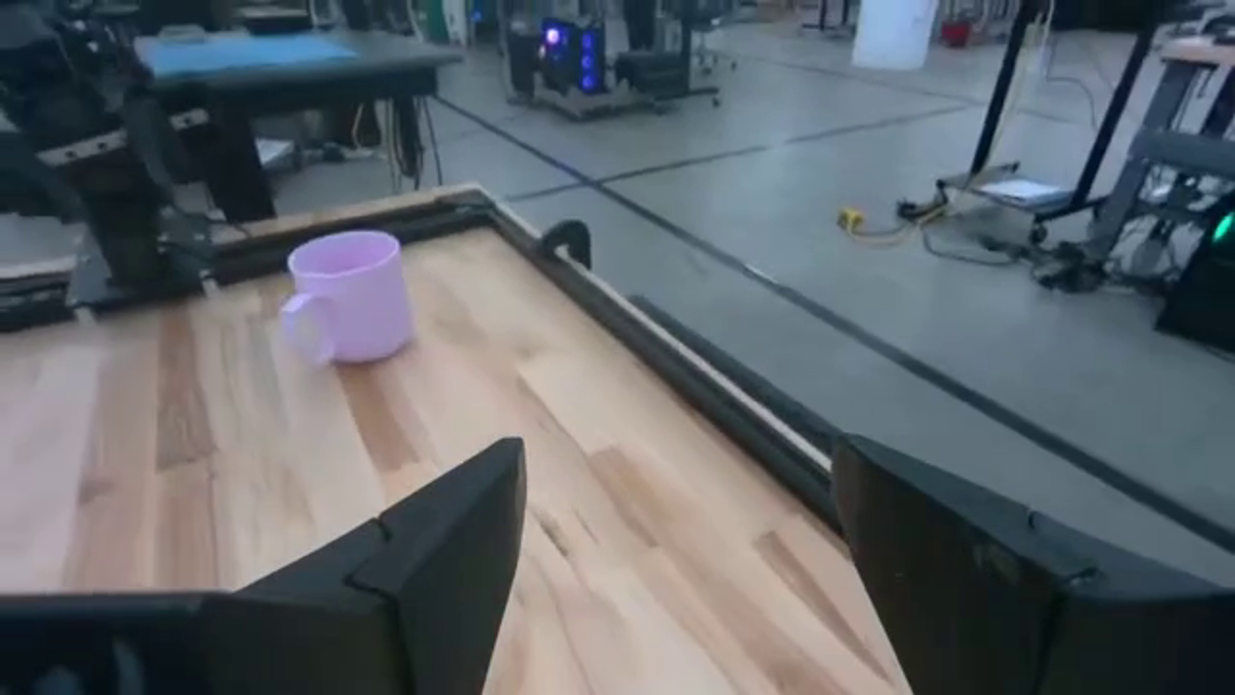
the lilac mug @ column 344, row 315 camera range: 49.7 centimeters.
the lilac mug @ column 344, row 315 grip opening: 9.8 centimeters.
